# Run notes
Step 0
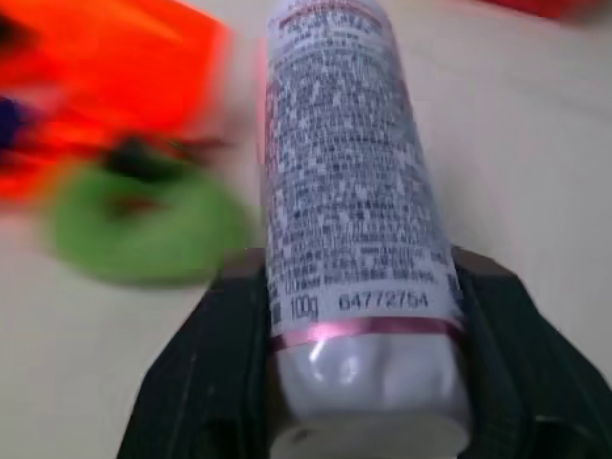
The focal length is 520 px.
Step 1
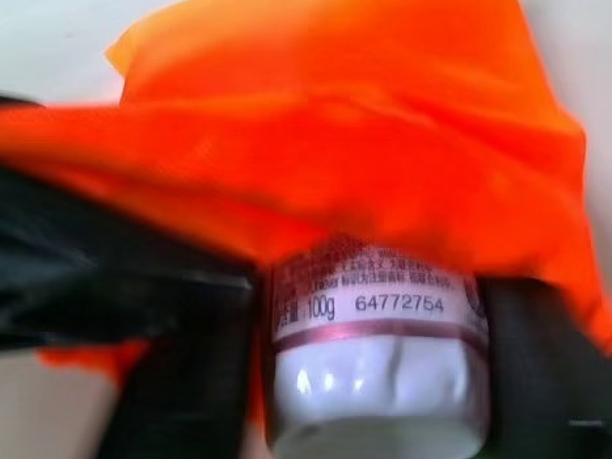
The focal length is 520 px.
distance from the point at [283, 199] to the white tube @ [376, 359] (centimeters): 2.4
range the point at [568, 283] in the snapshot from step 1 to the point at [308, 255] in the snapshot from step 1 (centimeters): 3.7
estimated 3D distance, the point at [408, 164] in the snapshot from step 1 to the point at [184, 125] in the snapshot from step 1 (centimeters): 3.1
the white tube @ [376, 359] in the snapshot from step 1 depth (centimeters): 6.6
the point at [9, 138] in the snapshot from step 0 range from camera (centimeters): 21.1
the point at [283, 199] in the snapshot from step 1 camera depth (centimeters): 7.0
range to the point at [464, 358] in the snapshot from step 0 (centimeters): 6.7
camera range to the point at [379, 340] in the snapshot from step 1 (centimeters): 6.6
